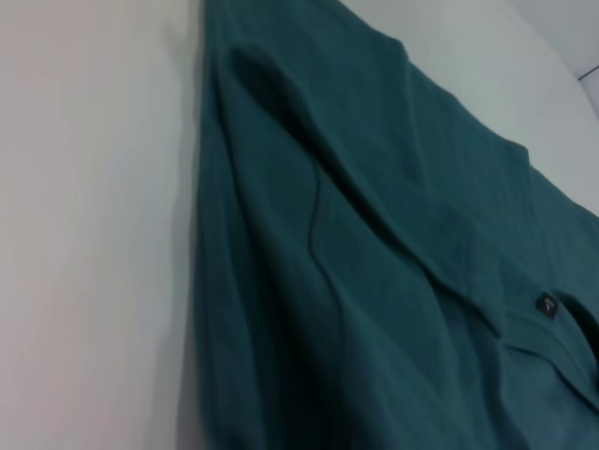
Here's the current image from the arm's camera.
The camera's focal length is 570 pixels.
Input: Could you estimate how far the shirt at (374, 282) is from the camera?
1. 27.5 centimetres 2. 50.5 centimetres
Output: 1
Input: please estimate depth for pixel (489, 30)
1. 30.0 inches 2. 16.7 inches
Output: 1
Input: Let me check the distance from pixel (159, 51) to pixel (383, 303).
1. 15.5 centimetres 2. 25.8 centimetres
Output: 1
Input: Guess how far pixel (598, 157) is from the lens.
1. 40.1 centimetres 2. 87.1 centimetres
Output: 2
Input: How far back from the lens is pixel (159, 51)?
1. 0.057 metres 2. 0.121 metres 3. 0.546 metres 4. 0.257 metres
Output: 4
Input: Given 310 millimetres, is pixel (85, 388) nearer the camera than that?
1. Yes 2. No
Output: 1
